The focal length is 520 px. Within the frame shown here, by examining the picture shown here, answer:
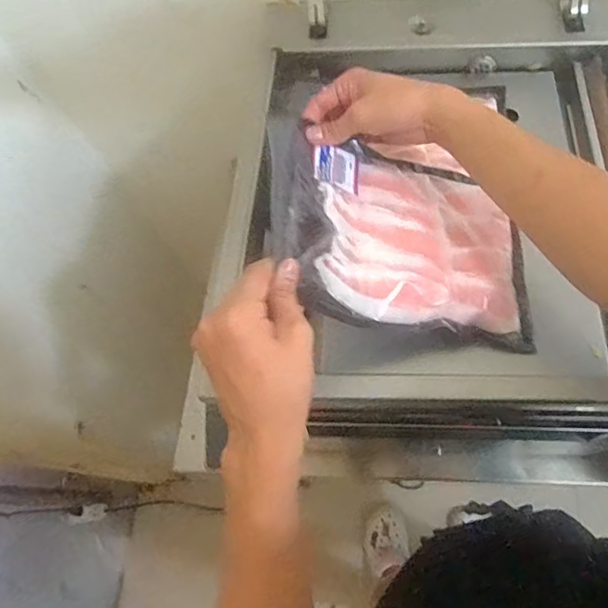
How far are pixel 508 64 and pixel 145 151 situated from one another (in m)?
0.80

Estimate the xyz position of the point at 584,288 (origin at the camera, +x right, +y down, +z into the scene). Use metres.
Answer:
(0.236, -0.013, 0.409)

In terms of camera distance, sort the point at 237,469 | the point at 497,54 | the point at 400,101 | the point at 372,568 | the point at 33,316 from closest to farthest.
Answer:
the point at 237,469 → the point at 400,101 → the point at 497,54 → the point at 33,316 → the point at 372,568

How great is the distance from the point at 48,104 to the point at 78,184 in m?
0.17

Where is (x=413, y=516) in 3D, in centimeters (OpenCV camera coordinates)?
(30.6, 57.7, 144.1)

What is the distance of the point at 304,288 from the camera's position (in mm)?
434

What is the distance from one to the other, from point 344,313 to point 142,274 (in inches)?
36.97

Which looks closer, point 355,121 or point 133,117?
point 355,121

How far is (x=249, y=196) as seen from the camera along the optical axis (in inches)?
22.33

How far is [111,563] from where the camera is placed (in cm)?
163.1

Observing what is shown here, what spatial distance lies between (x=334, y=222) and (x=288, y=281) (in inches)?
4.35

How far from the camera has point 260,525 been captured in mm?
390

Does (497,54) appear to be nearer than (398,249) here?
No

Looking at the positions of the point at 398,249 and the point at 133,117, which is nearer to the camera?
the point at 398,249

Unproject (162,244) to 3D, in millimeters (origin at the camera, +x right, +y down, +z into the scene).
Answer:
(-340, -150, 1313)

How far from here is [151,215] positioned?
4.105ft

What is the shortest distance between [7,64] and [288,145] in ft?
2.17

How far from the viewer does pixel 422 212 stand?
51.1 cm

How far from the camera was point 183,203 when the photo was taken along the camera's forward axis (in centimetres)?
128.8

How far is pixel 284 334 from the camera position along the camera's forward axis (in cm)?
37.8

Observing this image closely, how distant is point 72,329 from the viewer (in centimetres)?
115.9

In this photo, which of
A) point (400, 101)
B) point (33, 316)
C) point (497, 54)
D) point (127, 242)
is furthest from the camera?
point (127, 242)

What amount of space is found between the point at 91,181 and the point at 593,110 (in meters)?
0.94
